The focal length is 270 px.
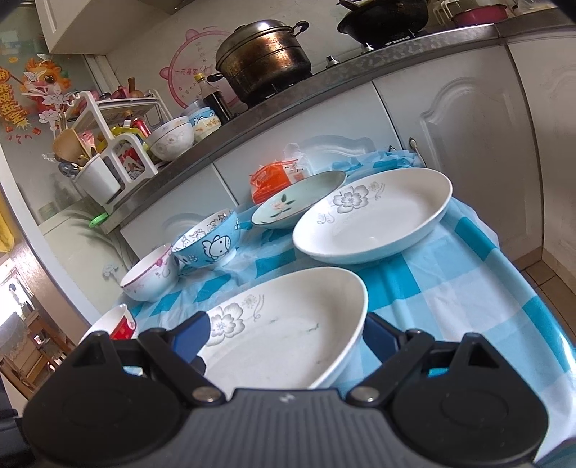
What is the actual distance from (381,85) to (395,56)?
0.076m

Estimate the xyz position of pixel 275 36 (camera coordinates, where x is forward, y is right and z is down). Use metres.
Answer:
(0.558, -0.031, -0.585)

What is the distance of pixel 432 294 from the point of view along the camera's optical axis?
16.9cm

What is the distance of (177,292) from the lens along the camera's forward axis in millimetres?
411

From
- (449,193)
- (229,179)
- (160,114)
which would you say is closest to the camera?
(449,193)

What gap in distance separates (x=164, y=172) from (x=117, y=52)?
3.178 feet

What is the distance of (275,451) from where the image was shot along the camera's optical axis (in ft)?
0.129

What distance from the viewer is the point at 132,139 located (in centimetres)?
55.8

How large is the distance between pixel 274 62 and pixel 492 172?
0.636 m

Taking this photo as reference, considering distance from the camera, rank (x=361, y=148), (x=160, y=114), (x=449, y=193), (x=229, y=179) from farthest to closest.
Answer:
(x=160, y=114)
(x=229, y=179)
(x=361, y=148)
(x=449, y=193)

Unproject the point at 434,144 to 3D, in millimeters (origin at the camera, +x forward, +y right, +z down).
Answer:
(504, 333, -241)

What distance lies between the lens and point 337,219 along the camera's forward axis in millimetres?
330

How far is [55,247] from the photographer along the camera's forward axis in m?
0.559

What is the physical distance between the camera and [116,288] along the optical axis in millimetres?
726

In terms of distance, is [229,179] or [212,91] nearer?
[229,179]

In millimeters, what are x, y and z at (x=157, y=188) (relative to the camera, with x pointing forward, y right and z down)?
(609, -325, -157)

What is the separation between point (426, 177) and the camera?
0.270m

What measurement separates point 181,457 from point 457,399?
6.0 cm

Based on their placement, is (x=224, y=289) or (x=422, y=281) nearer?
(x=422, y=281)

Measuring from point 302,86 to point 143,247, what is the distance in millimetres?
622

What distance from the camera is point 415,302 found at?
0.564ft

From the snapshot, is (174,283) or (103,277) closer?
(174,283)

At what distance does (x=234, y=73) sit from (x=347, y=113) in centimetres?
36.4
